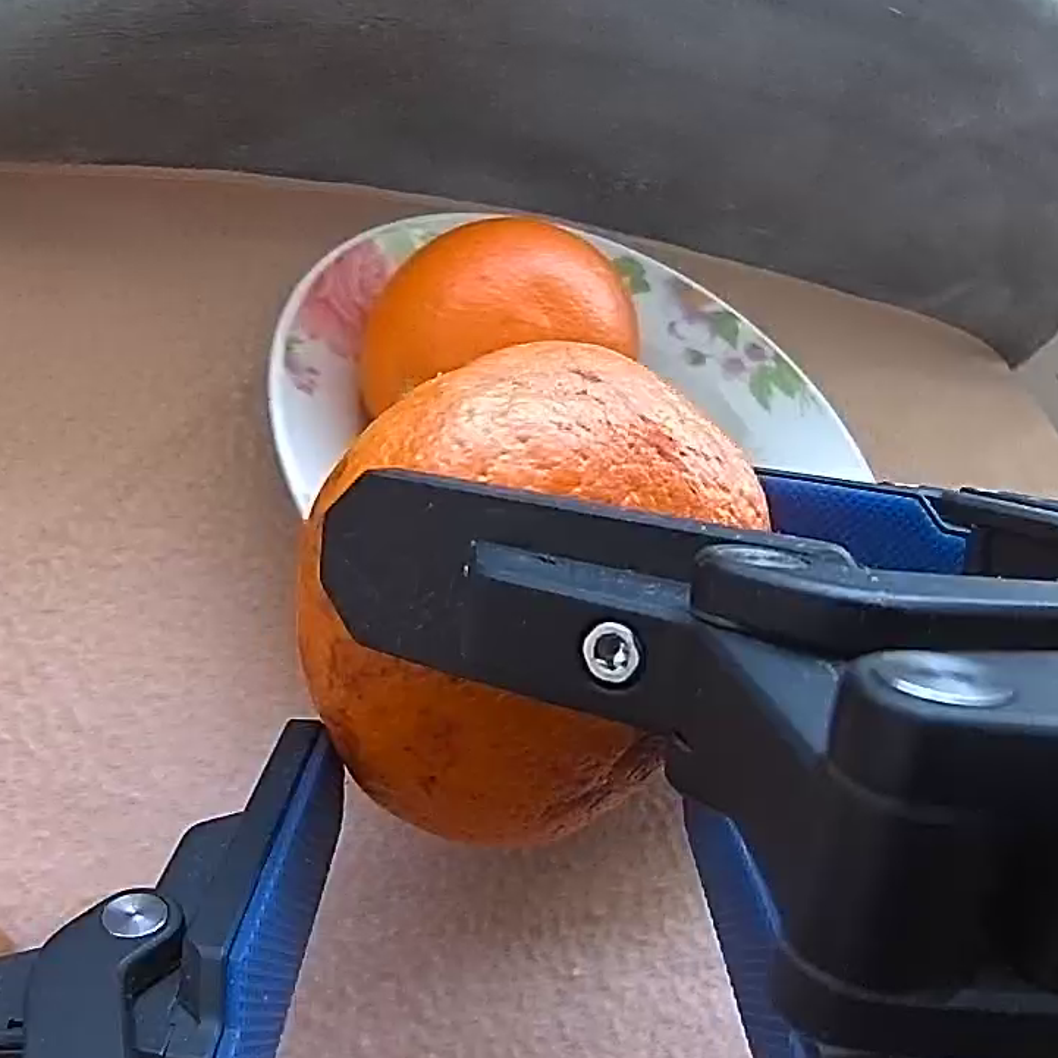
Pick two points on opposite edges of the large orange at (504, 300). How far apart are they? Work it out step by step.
Real size ≈ 6.1 cm
Edge pixels: (362, 333), (617, 274)
Apparent size = √((617 − 362)² + (333 − 274)²) = 262 px
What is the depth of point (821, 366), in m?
0.34
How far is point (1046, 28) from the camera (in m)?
0.27
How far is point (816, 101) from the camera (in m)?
0.28
